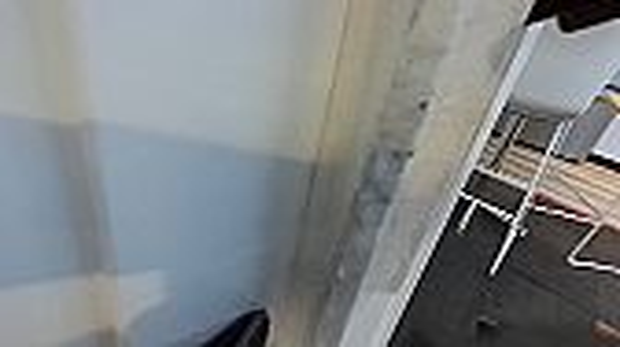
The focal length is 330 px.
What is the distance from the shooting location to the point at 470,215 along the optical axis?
194.6 cm

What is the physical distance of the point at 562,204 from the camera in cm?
212.6

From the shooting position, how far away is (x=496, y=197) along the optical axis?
2060mm

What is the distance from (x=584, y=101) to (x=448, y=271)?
863 mm

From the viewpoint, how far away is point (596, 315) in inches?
56.58

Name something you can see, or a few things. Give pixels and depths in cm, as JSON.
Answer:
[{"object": "dark floor", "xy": [463, 297], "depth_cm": 143.4}]

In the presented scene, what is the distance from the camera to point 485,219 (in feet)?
6.395

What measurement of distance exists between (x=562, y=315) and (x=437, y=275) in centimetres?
52.8

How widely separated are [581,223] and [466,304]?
126.4 centimetres

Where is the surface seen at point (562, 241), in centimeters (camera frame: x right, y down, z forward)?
(145.5, 33.8, 186.8)

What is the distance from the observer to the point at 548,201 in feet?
7.089

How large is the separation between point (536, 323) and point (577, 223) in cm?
107.0

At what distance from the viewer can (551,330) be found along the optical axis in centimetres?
134.2

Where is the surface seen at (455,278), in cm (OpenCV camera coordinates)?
(69.0, 44.5, 152.4)

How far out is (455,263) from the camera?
160.5 cm
